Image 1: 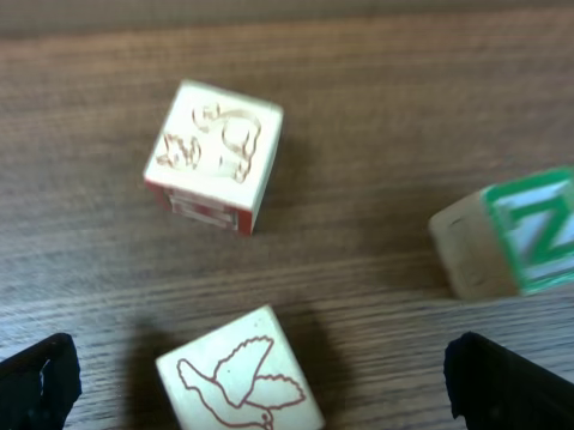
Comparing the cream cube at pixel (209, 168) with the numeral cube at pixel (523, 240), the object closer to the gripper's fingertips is the cream cube.
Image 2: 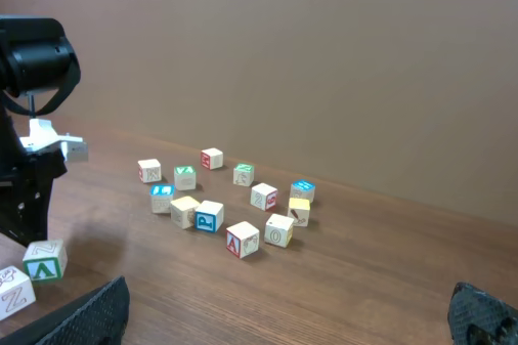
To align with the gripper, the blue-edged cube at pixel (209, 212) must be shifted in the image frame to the right.
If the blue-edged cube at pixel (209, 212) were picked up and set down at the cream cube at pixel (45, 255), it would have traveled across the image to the left.
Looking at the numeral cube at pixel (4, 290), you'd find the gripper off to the right in this shot.
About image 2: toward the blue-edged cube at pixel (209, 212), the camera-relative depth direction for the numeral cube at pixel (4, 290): farther
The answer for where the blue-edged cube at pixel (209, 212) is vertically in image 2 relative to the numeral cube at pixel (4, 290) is up.
